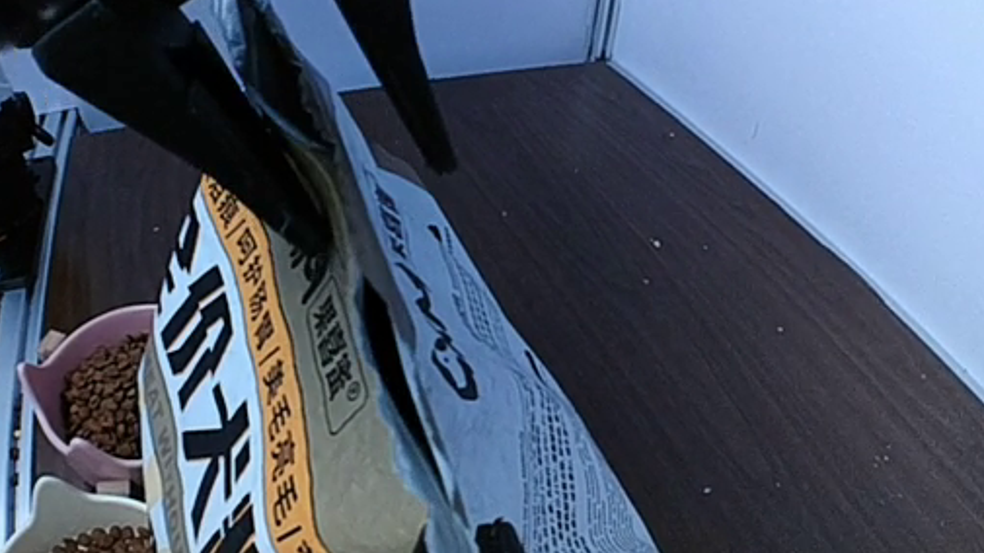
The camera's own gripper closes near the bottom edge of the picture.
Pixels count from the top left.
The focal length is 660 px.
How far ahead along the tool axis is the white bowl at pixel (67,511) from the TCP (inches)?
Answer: 5.0 inches
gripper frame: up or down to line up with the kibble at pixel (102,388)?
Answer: down
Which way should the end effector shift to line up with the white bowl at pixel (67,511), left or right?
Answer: left
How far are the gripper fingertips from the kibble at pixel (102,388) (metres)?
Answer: 0.349 metres
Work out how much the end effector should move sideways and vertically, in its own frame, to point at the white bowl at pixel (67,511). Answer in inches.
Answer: left by 8.3 inches / down by 7.1 inches
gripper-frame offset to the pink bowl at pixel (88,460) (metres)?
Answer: left by 0.204 metres / down by 0.165 metres / forward by 0.153 metres
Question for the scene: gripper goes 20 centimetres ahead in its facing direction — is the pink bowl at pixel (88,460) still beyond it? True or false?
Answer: false
